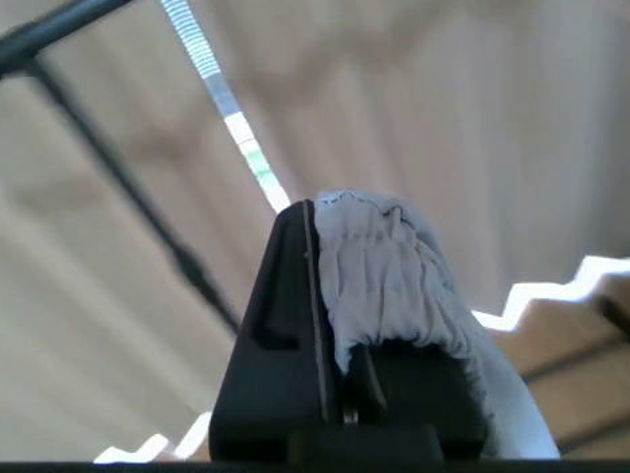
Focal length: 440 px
1. Depth reading at point <582, 32>? I need it in centimeters. A rough figure will do.
Roughly 77 centimeters
2. What's the distance from my viewpoint to point <173, 364>? I need it in centimeters. A rough figure will do.
Roughly 107 centimeters
3. Which one's nearer, point <563, 235> or point <550, 34>?
Point <550, 34>
4. Need depth of point <141, 73> from the camera. I need it in centimeters. A rough figure will do.
Roughly 65 centimeters
5. what's the real distance point <617, 65> to point <173, 364>
I need it in centimeters. A rough figure will do.
Roughly 113 centimeters
6. I want to know how far point <152, 151> is from point <563, 235>. I need it in centimeters. A rough figure will do.
Roughly 95 centimeters
7. How far away from the viewer does point <617, 65> sit? I need it in centimeters. A rough figure will do.
Roughly 82 centimeters
